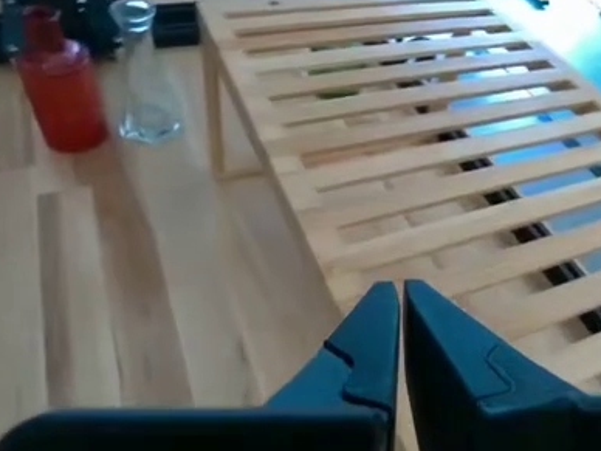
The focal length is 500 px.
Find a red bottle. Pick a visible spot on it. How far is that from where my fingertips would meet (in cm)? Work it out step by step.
Where the fingertips would meet: at (400, 302), depth ~ 10.9 cm
Red bottle: at (54, 67), depth ~ 42.8 cm
Ahead = object depth - fingertip depth = 42.8 - 10.9 = 31.9 cm
Right of the fingertips ~ -26.6 cm
Down from the fingertips ~ -14.7 cm
Total distance = sqrt(ahead**2 + right**2 + down**2) = sqrt(31.9**2 + (-26.6)**2 + (-14.7)**2) = 44.1 cm
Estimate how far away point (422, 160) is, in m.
0.284
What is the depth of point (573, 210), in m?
0.274
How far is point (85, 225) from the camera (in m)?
0.427
